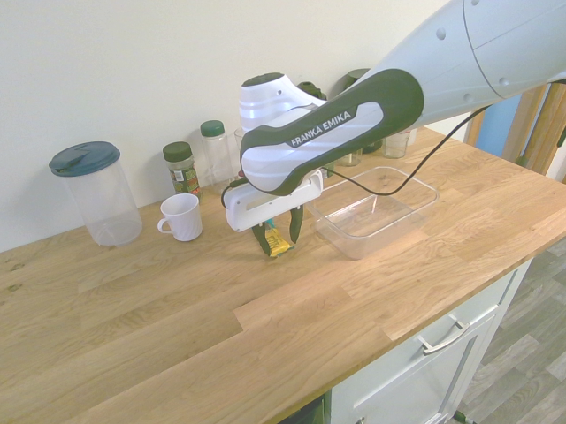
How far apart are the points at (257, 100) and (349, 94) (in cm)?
19.8
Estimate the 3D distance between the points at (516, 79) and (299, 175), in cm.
23.3
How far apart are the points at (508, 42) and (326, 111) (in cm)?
16.4
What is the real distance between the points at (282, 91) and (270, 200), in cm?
20.2
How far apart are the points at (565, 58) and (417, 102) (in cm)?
11.1
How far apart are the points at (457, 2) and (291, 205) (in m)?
0.421
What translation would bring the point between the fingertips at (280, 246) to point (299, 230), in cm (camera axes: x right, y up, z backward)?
3.9, 3.2, 0.9
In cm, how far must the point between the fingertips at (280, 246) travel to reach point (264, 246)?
5.2
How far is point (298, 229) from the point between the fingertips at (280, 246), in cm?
5.3
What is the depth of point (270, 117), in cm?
52.5
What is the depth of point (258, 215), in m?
0.635
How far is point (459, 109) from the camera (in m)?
0.338
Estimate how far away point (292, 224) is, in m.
0.731
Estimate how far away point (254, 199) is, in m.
0.613
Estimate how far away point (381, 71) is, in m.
0.334
